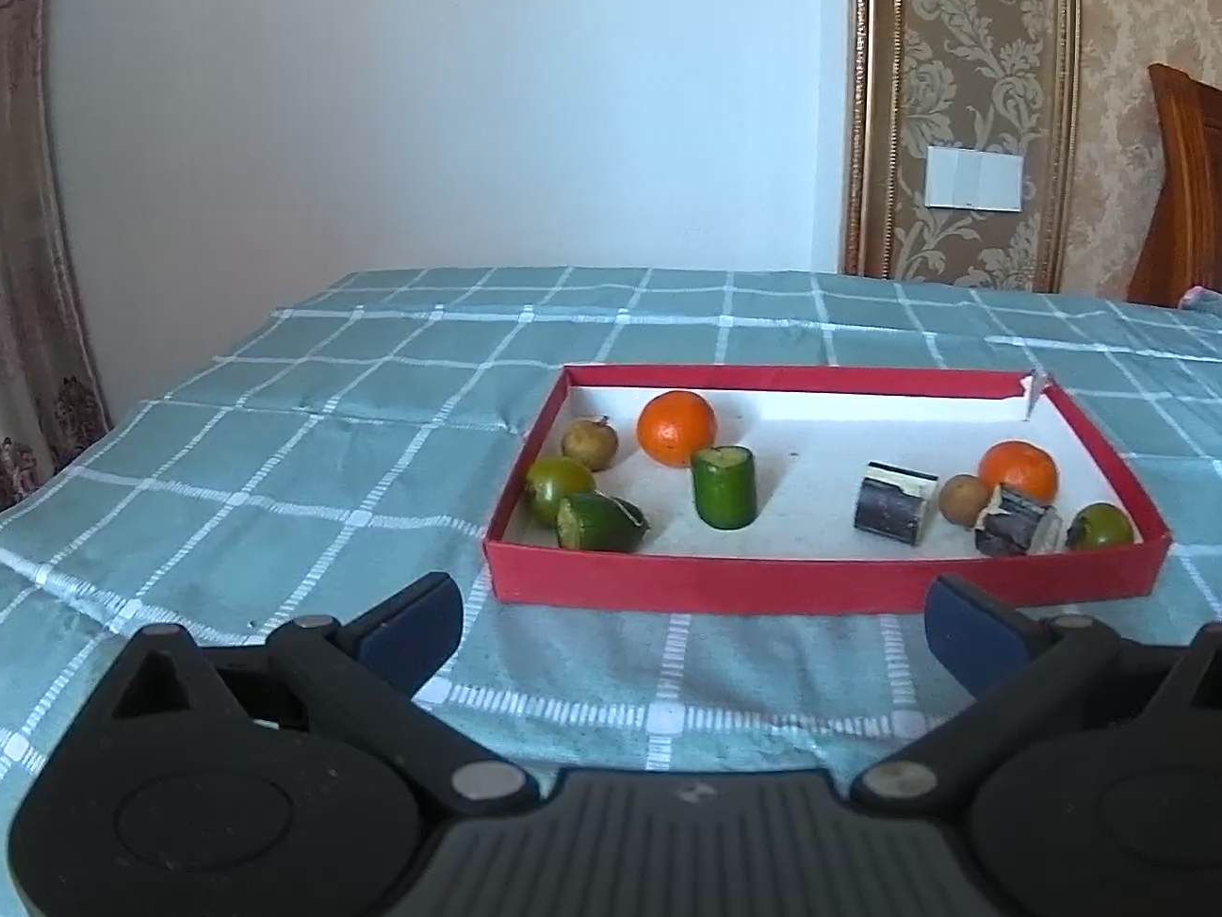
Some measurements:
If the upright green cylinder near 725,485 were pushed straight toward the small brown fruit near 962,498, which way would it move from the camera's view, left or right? Right.
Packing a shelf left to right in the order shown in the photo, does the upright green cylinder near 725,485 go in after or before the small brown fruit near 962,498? Before.
